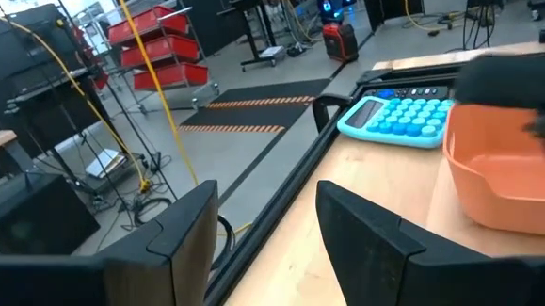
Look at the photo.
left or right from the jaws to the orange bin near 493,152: Right
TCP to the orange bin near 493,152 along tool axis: 22.9 centimetres
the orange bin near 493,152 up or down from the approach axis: Down
